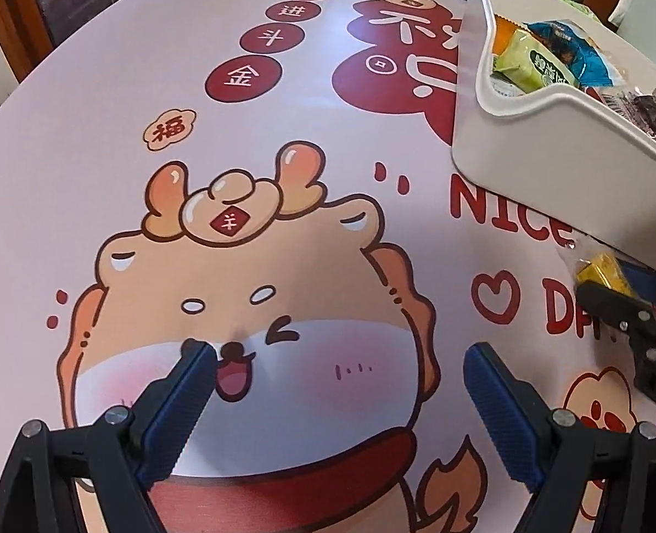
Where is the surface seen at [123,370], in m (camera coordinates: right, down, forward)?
(-0.091, 0.047, 0.126)

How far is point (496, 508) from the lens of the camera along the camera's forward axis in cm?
10.9

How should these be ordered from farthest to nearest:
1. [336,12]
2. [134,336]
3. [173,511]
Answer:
[336,12]
[134,336]
[173,511]

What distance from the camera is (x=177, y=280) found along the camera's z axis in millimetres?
146

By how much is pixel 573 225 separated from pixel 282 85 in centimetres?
21.5

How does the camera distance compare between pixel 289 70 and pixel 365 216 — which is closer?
pixel 365 216

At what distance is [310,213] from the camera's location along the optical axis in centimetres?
16.5

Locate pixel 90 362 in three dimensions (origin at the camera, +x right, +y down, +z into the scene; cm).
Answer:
(-11.1, 4.6, 12.5)

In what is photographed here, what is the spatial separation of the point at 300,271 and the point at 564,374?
14.6 centimetres

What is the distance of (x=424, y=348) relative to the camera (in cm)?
14.1

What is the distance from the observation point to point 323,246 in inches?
6.23

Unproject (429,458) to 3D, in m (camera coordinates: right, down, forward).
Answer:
(0.042, 0.081, 0.120)

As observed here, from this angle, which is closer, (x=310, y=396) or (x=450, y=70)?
(x=310, y=396)

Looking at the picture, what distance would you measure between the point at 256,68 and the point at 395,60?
0.112m

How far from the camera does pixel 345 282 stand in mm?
151

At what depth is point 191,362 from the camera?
0.097 m

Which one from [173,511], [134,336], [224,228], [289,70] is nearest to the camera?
[173,511]

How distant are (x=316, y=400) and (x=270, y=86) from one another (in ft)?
0.647

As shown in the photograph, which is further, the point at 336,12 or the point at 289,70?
the point at 336,12

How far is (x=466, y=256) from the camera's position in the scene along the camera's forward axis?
0.161m

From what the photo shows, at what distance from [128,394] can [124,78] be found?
0.244 m

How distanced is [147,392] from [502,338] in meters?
0.148

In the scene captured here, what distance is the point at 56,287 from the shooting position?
13.7 centimetres
